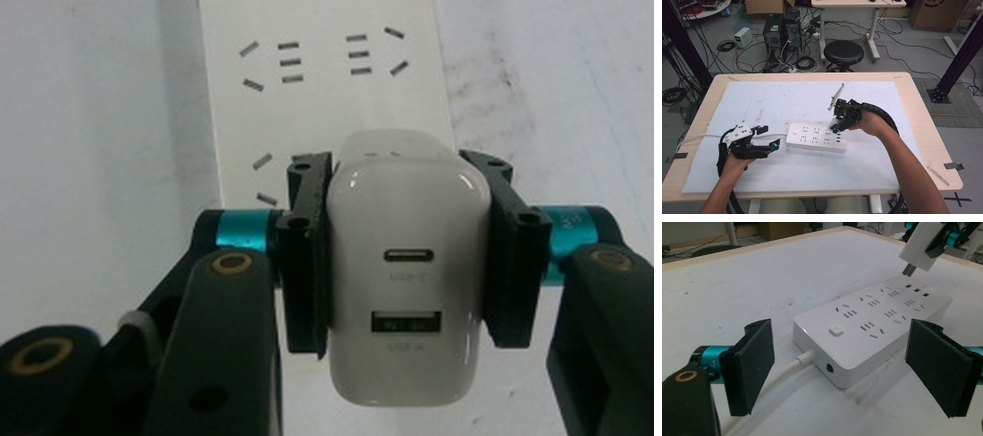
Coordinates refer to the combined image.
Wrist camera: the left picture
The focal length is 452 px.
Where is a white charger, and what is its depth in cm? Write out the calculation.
Position in the image: (408, 279)
Edge pixels: (333, 268), (483, 268)
Apparent span = 483 − 333 = 150 px
True span ≈ 3.2 cm
Distance = focal length × true span / apparent span = 452 × 3.2 / 150 = 9.6 cm
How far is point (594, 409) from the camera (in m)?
0.070
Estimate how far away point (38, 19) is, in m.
0.190
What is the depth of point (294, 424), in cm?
18.3
